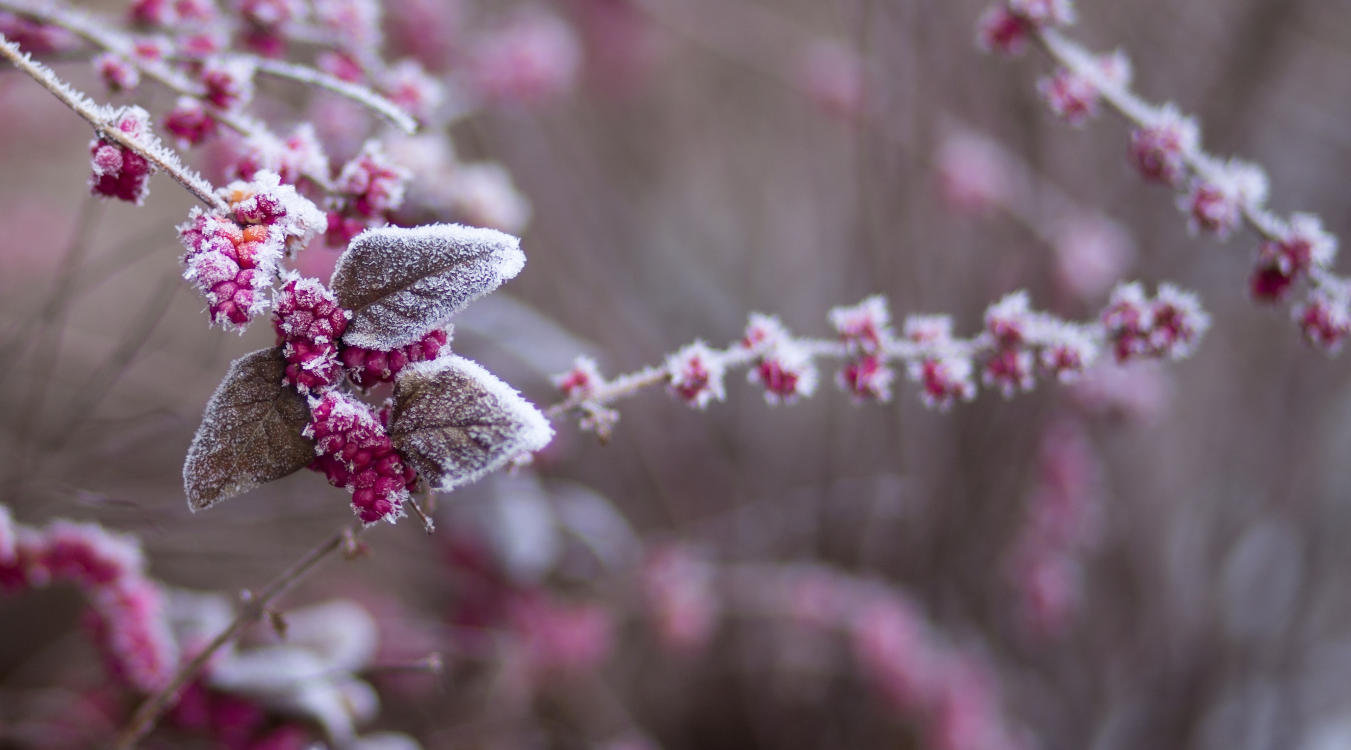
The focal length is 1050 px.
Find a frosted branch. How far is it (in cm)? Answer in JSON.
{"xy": [914, 348], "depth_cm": 16.2}
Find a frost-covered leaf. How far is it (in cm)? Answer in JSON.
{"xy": [418, 278], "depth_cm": 13.2}
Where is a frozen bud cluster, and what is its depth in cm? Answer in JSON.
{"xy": [245, 246], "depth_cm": 12.6}
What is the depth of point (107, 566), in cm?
18.8
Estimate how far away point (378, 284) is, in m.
0.132
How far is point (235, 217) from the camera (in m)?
0.130
